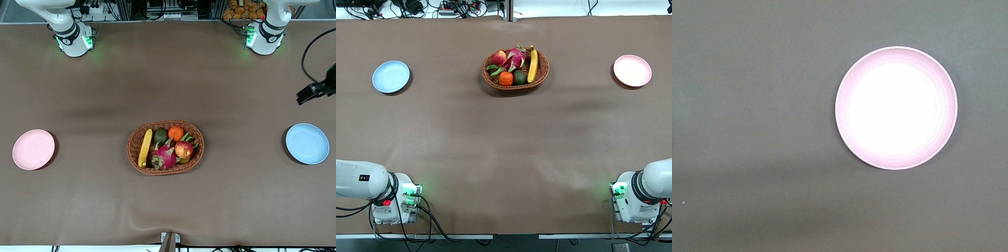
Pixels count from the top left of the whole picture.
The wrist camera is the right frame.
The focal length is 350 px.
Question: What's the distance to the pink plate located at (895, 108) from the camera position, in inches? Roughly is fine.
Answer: 22 in

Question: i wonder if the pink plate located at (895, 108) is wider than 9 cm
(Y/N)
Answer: Y

